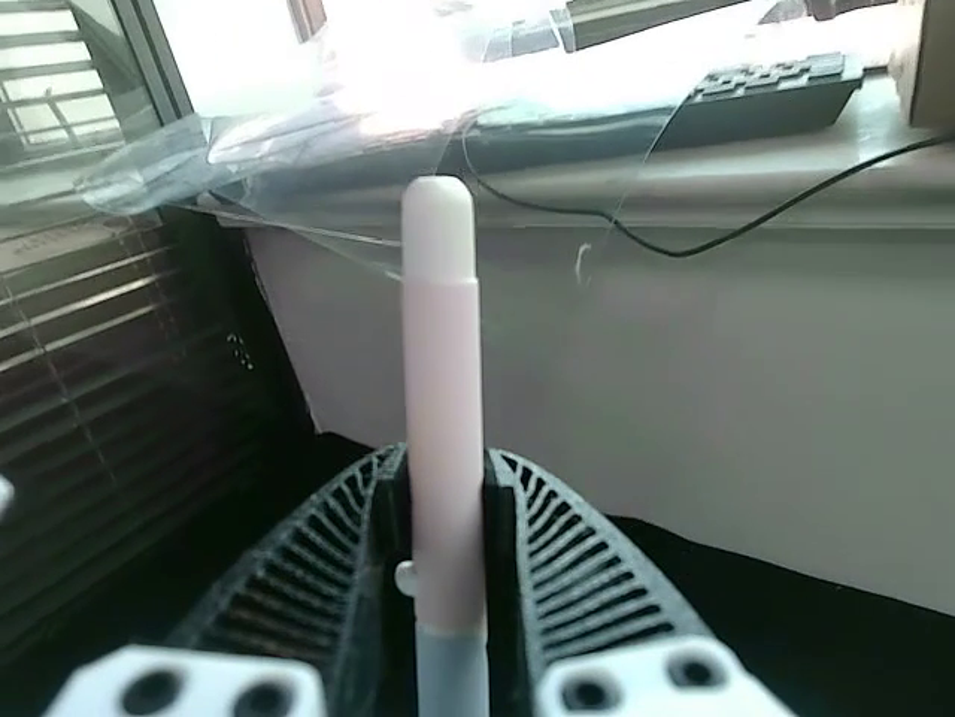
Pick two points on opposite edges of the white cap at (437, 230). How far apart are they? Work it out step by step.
True span ~ 1.9 cm
Opposite edges: (436, 176), (439, 281)
Span in the image = sqrt((439 - 436)**2 + (281 - 176)**2) = 105 px
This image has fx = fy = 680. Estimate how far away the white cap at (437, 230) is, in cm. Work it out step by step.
Distance from the camera = focal length * true span / span in the image = 680 * 1.9 / 105 = 12.3 cm
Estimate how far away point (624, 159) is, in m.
0.33
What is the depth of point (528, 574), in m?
0.10
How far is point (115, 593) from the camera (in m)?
0.63
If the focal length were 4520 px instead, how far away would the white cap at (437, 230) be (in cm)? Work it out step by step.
Distance from the camera = focal length * true span / span in the image = 4520 * 1.9 / 105 = 81.8 cm
